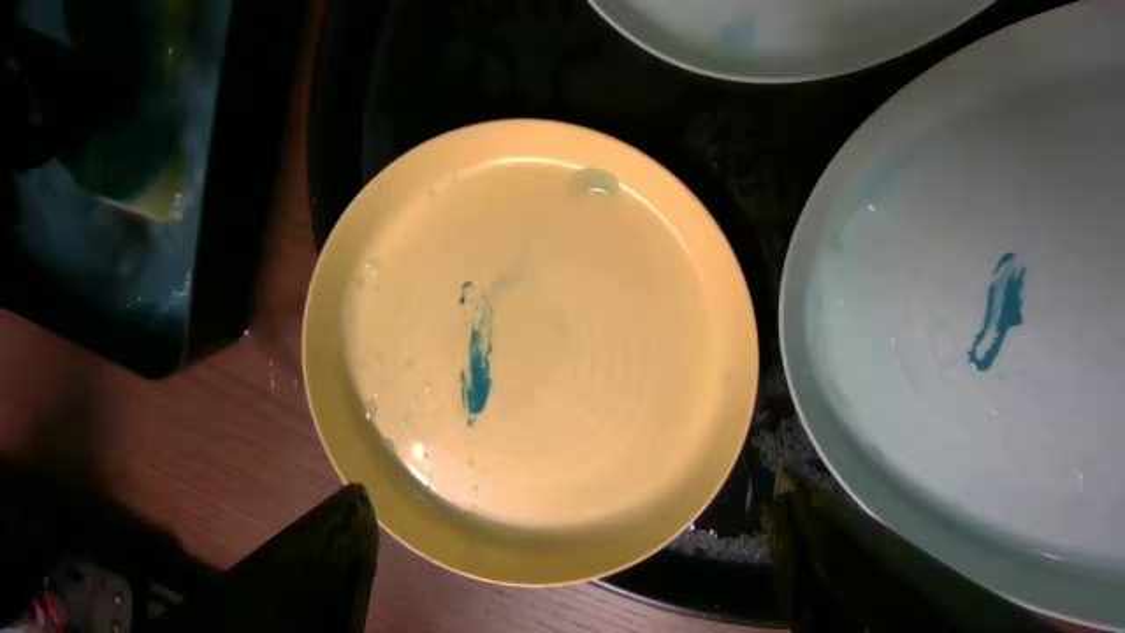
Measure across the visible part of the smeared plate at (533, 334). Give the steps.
True size ≈ 18.1 cm
Edges: (383, 173), (679, 530)
Size in the image = √((679 − 383)² + (530 − 173)²) = 464 px
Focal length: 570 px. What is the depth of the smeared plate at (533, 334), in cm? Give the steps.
Distance = focal length × true size ÷ size in the image = 570 × 18.1 ÷ 464 = 22.2 cm
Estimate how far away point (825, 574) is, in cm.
7.6
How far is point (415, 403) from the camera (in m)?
0.252
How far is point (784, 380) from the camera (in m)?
0.219
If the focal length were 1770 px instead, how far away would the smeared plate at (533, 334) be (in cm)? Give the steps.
Distance = focal length × true size ÷ size in the image = 1770 × 18.1 ÷ 464 = 69.0 cm
